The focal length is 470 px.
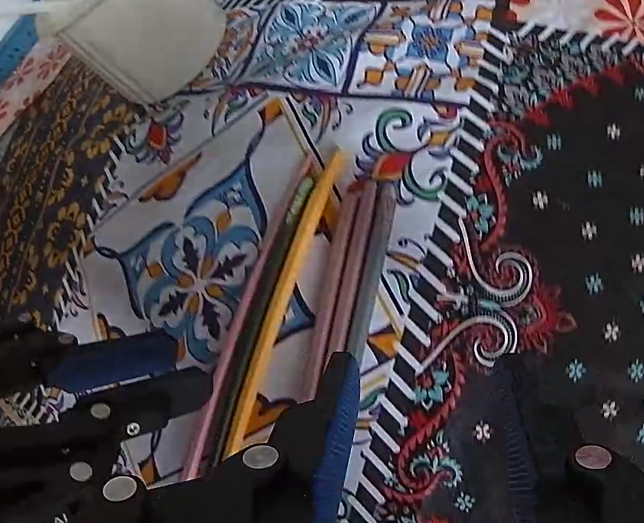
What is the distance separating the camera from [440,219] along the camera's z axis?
0.179 metres

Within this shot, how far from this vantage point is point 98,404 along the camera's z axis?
0.141m

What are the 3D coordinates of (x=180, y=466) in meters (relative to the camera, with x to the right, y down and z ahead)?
(-0.067, 0.091, 0.193)

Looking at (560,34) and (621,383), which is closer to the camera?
(621,383)

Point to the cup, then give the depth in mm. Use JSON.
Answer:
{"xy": [136, 14], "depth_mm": 210}

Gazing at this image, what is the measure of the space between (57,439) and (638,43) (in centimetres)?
27.5

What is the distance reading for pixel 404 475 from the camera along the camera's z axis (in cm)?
15.6

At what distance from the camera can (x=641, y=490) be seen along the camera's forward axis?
2.30 inches

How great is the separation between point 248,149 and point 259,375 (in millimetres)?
108

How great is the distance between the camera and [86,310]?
0.244 meters

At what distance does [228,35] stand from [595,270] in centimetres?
24.7

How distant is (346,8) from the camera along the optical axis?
0.238 metres

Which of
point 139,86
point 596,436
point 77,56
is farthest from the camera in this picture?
point 139,86

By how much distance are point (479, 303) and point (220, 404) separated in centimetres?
11.3

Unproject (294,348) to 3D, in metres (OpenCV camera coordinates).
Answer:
(-0.011, 0.034, 0.188)

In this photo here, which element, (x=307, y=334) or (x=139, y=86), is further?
(x=139, y=86)

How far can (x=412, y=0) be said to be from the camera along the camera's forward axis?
22.2 cm

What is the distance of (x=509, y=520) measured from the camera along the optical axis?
0.137 meters
